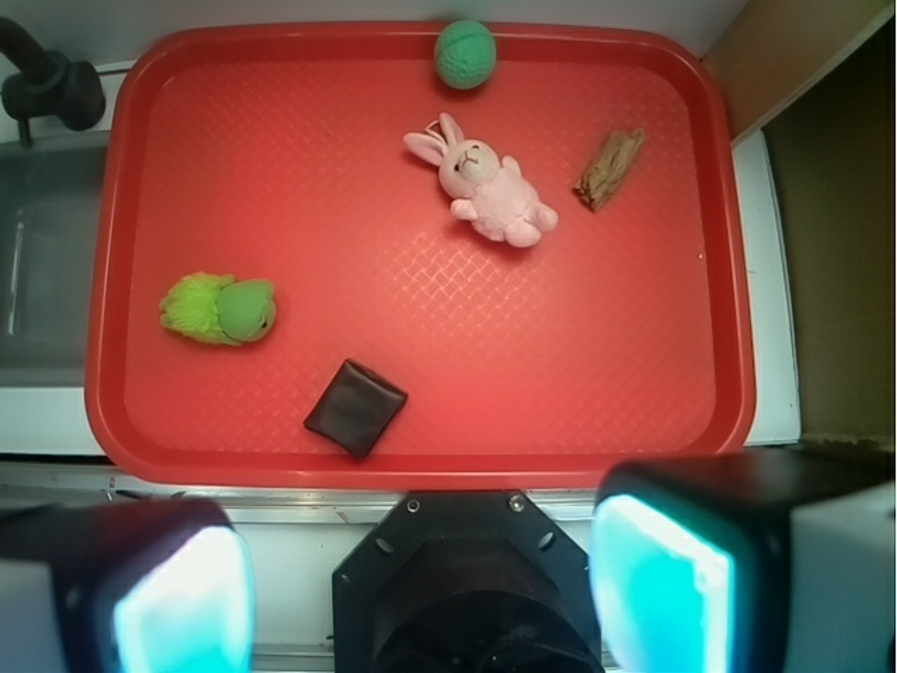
To hide the green animal, which half of the photo should you cover, the left or right?
A) right
B) left
B)
Trimming a strip off just one side edge, which side, right or left, would you crop to cut out the green knitted ball but keep the green animal?
A) left
B) right
B)
If the red tray at x=615, y=365 were nudged away from the picture's centre line, which way would it travel, right or left?
A) right
B) left
A)
If y increases upward from the bottom of the image, is the y of the black block at x=355, y=407 minus the y of the green knitted ball negative or positive?
A) negative
B) positive
A)
Taking image rows numbered from the bottom, is the row of the pink plush bunny minus the row of the green animal positive or negative?
A) negative
B) positive
B)
